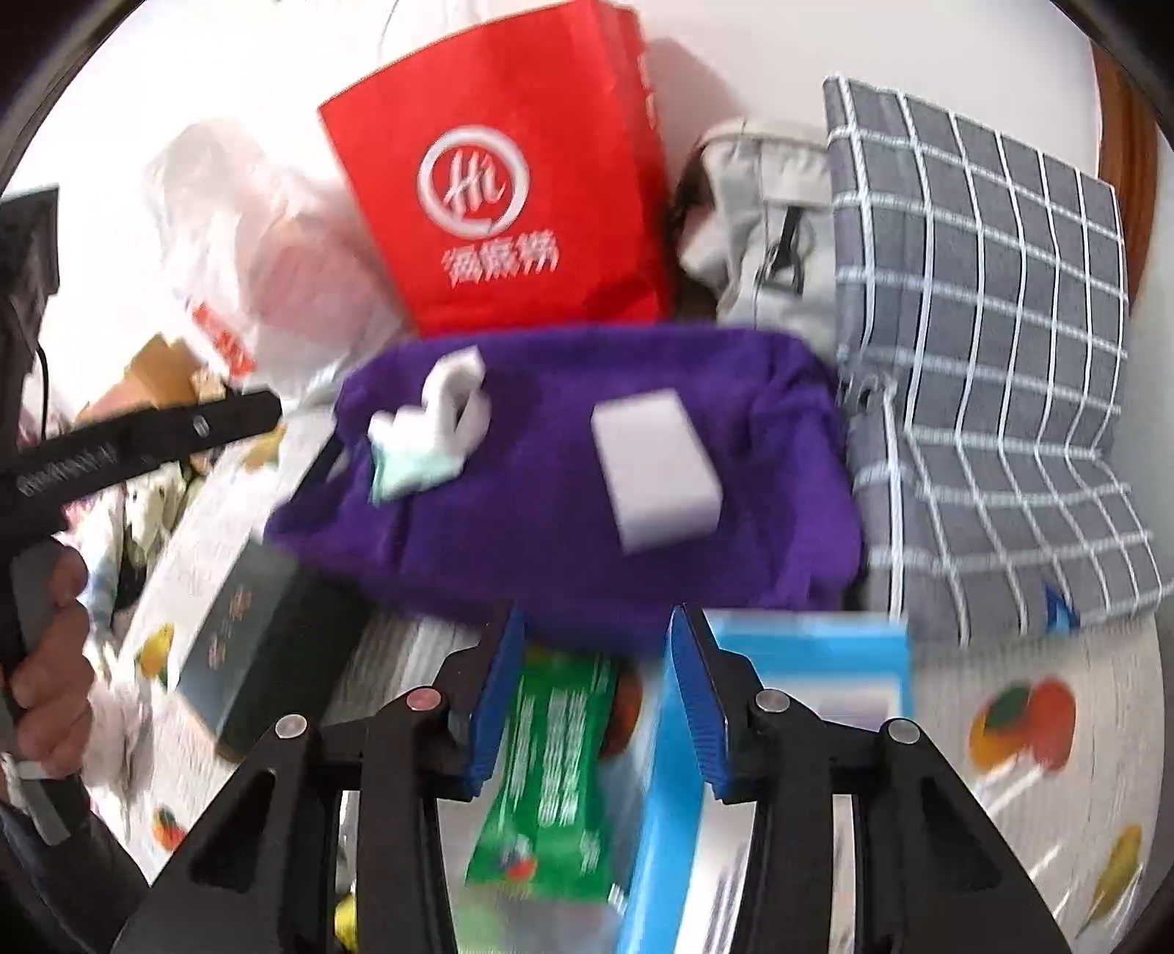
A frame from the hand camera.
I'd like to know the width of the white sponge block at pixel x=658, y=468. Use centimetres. 5.2 cm
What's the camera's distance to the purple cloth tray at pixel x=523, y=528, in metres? 0.250 m
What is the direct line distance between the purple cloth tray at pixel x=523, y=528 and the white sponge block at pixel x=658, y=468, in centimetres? 8.3 cm
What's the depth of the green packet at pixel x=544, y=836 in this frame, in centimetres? 13.8 cm
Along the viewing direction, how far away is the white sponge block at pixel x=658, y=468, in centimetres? 22.3 cm
